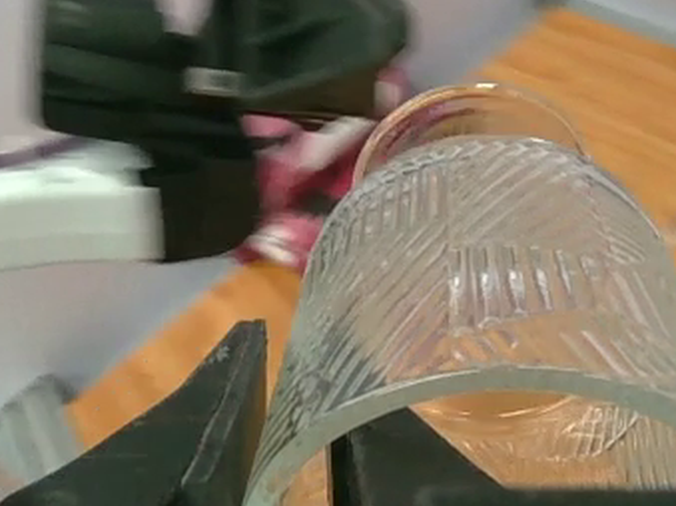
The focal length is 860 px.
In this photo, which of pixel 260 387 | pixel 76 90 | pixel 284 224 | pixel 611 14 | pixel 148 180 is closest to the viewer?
pixel 260 387

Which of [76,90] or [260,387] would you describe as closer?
[260,387]

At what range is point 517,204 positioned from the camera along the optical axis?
4.86 inches

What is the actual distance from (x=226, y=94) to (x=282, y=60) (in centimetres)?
2.8

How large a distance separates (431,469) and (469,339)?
20 millimetres

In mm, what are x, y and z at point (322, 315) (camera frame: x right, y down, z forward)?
(-2, 9, 120)

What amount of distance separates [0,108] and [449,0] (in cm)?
50.5

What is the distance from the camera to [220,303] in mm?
903

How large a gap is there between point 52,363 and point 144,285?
0.129m

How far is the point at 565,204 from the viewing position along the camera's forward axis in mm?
125

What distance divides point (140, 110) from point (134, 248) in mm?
76

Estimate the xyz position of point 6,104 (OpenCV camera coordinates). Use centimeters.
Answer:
(-30.3, -13.6, 77.7)

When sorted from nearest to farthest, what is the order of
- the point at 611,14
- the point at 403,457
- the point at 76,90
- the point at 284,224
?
1. the point at 403,457
2. the point at 76,90
3. the point at 284,224
4. the point at 611,14

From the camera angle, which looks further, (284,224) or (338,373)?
(284,224)

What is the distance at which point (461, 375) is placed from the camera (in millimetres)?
98

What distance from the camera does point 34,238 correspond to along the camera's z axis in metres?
0.431

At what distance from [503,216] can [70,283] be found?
2.738 feet

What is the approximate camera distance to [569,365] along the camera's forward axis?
98mm

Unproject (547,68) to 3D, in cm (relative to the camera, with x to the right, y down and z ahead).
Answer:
(22.6, -19.9, 92.1)

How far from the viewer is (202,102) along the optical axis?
1.363ft

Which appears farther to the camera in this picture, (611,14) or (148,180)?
(611,14)

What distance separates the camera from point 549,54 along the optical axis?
0.936m

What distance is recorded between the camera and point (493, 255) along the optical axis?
0.372 feet
